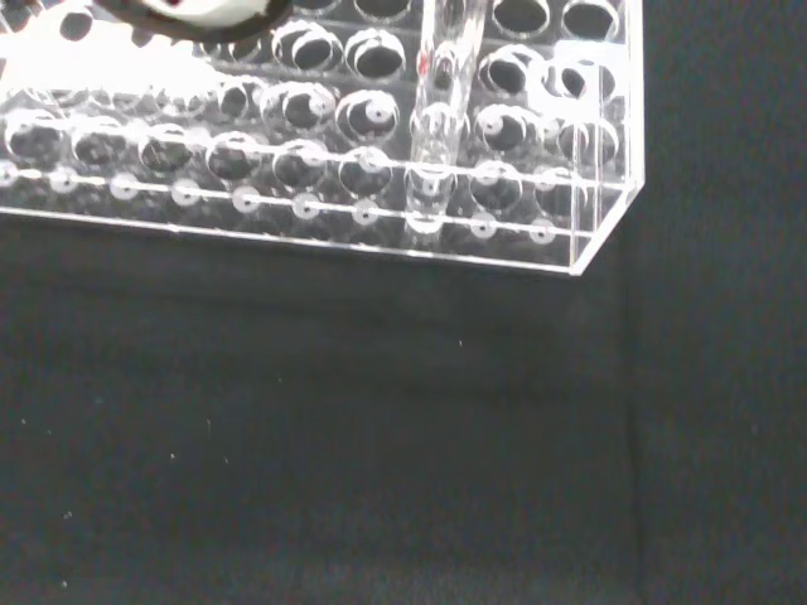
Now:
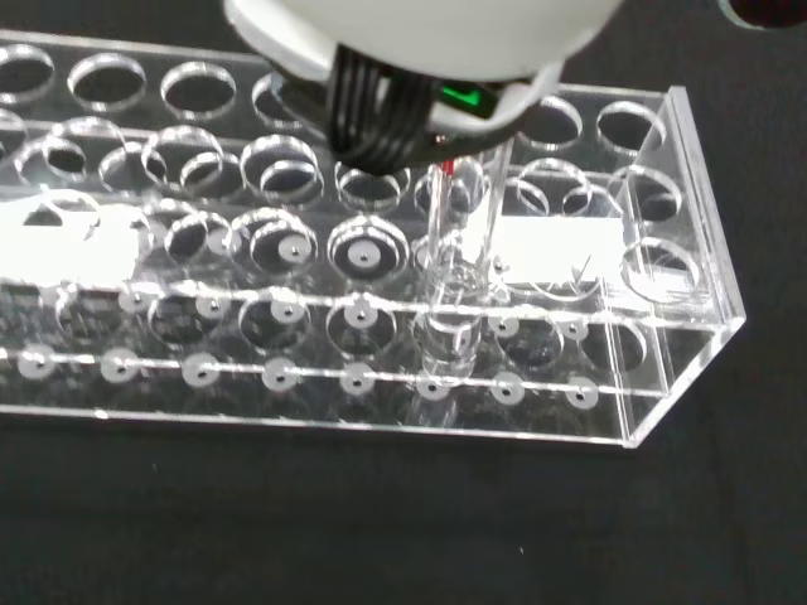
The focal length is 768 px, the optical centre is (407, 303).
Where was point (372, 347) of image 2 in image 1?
[376, 189]
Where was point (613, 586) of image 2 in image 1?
[545, 373]
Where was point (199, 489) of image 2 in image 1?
[246, 287]
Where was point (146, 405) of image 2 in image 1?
[207, 223]
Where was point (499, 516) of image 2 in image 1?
[467, 320]
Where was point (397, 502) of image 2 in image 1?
[391, 306]
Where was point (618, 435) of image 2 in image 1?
[567, 265]
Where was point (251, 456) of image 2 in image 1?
[284, 266]
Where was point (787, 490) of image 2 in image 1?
[695, 314]
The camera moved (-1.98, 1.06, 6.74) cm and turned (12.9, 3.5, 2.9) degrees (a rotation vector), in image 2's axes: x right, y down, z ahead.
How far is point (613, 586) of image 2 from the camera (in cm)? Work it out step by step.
In image 1: (545, 373)
Lens distortion: small
With the camera's turn undone = (545, 373) rotated by (-12.9, -3.5, -2.9) degrees = (510, 546)
Shift in x = 510 - 613 = -103 px
Pixels from centre = 510 - 407 = 103 px
Depth = (focal length * move right - pixels from centre * move ahead) / shift = (768 * (-1.98) - 103 * 6.74) / (-103) = (-1520.64 - 694.22) / (-103) = -2214.86 / (-103) = 21.5 cm
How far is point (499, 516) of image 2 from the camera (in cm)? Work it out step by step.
In image 1: (467, 320)
Lens distortion: small
With the camera's turn undone = (467, 320) rotated by (-12.9, -3.5, -2.9) degrees = (426, 495)
Shift in x = 426 - 499 = -73 px
Pixels from centre = 426 - 407 = 19 px
Depth = (focal length * move right - pixels from centre * move ahead) / shift = (768 * (-1.98) - 19 * 6.74) / (-73) = (-1520.64 - 128.06) / (-73) = -1648.7 / (-73) = 22.6 cm
